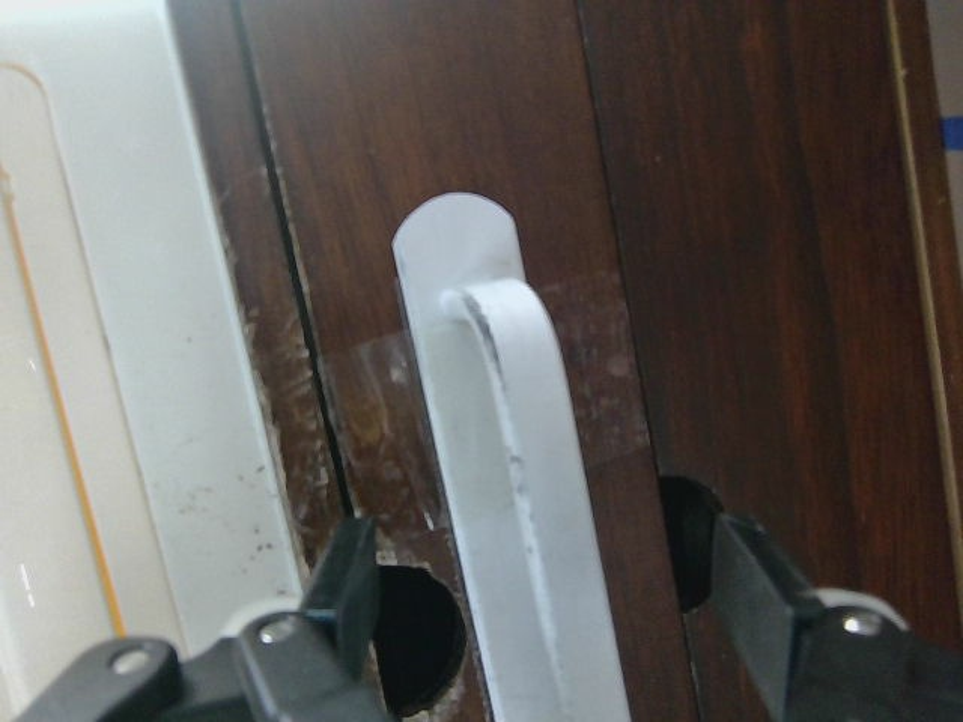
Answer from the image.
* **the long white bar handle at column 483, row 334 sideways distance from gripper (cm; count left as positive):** 1.3
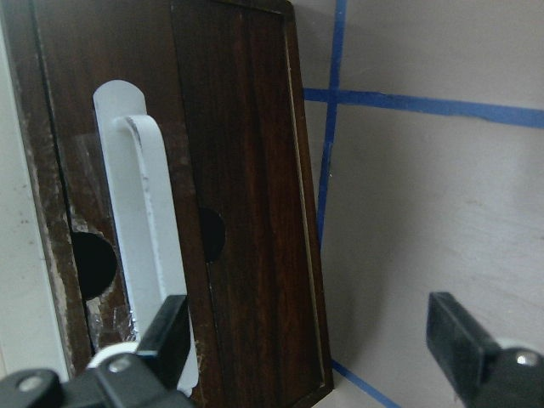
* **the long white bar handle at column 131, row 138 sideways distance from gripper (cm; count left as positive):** 9.7
